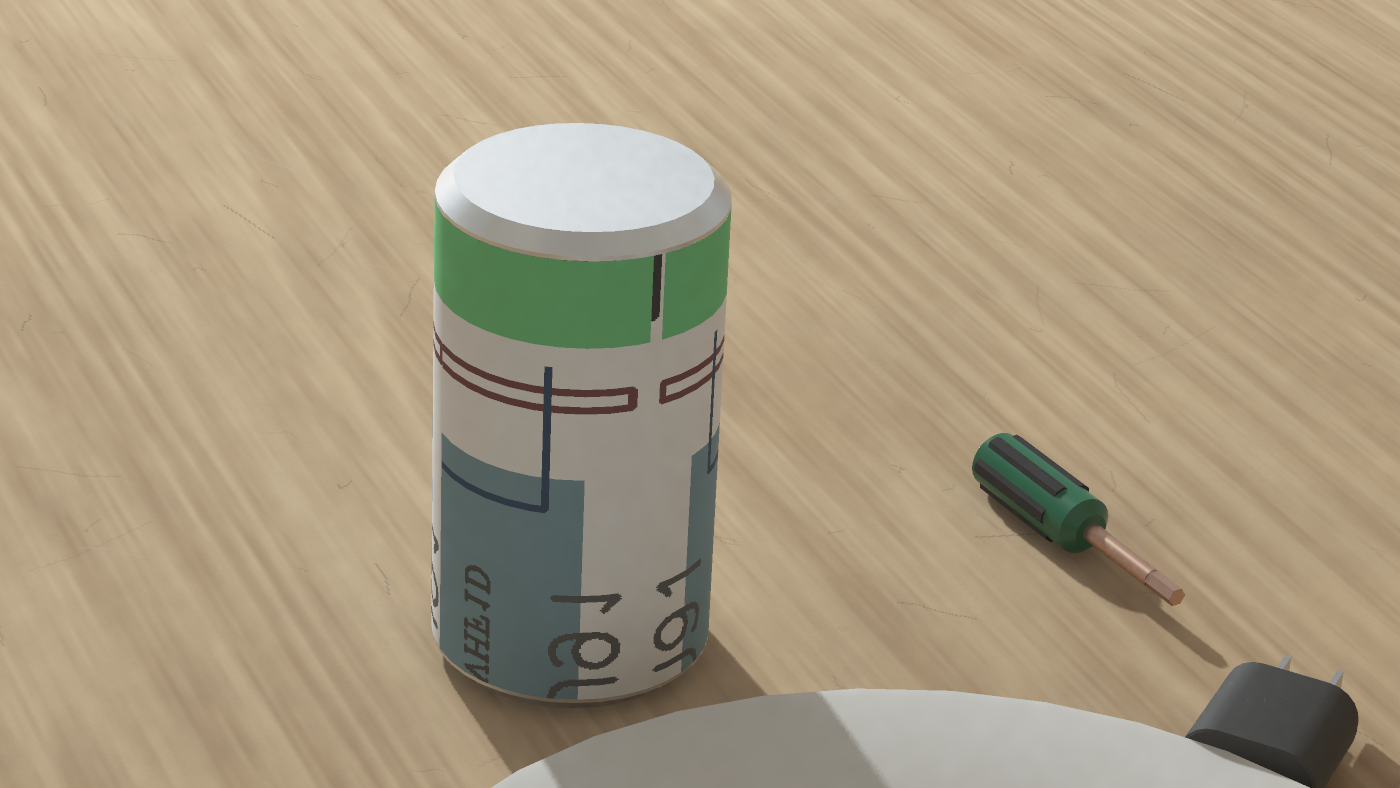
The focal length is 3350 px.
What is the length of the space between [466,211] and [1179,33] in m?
0.494

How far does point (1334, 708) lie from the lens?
0.756m

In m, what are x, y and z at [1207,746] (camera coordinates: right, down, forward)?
(0.113, 0.079, 0.745)

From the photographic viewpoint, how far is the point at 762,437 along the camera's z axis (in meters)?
0.893

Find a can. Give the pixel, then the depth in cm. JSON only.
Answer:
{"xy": [576, 410], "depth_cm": 73.3}

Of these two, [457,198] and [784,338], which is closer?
[457,198]

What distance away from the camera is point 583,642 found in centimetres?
76.2

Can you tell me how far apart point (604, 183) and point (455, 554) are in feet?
0.309

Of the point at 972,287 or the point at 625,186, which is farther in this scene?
the point at 972,287

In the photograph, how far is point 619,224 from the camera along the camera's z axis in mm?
721

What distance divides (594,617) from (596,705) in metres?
0.026

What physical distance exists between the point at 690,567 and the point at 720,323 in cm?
6.0

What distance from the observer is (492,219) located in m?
0.722

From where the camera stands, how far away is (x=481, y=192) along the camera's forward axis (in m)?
0.732

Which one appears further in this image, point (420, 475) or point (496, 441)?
point (420, 475)

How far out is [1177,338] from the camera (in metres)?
0.955

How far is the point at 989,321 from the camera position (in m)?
0.960

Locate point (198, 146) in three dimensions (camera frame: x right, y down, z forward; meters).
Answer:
(-0.156, -0.077, 1.042)
